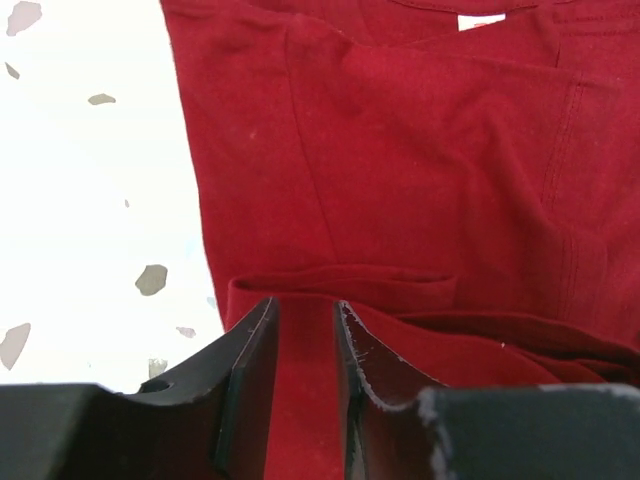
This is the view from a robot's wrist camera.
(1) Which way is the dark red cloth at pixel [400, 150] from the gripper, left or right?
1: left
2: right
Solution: 2
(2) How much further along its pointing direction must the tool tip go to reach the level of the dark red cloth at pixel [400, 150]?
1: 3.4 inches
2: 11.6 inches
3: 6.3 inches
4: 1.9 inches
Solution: 1
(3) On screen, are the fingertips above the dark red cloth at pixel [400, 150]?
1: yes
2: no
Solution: 2
